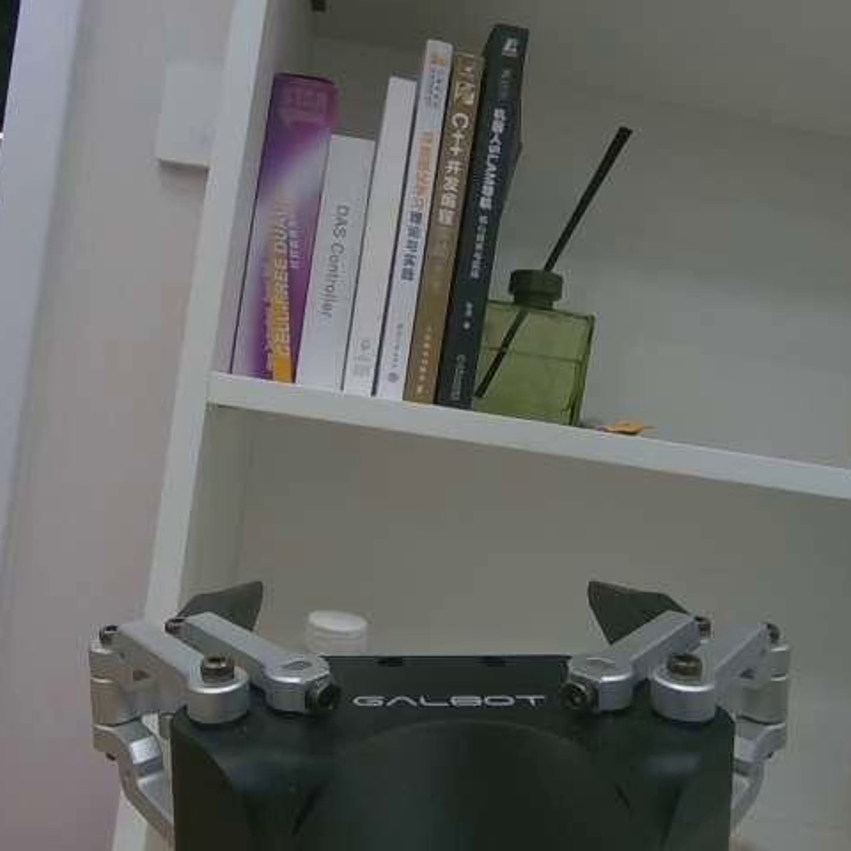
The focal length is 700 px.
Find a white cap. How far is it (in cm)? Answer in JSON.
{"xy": [335, 633], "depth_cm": 42.8}
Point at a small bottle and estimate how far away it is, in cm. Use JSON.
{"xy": [536, 344], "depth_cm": 52.5}
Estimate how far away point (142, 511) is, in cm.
64.4
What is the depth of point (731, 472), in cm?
41.9
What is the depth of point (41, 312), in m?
0.630
